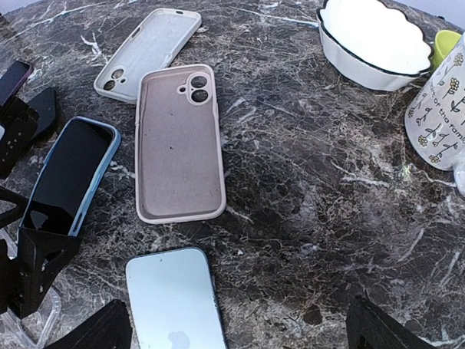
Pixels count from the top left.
1. Using the usual image convention with the origin at the top-left corner, which has a greater row index: the faint apple-shaped logo or the yellow cup?
The faint apple-shaped logo
2. If the faint apple-shaped logo slid straight toward the gripper, which way would it move across this image, right or left?
Right
3. Which way in the image should the pale phone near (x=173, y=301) be dragged so it ends up nearer the yellow cup, right or left?
Right
4. To wedge a folded napkin into the gap between the pale phone and the yellow cup, which side of the pale phone should it go against, from the camera's view: right or left?
Right
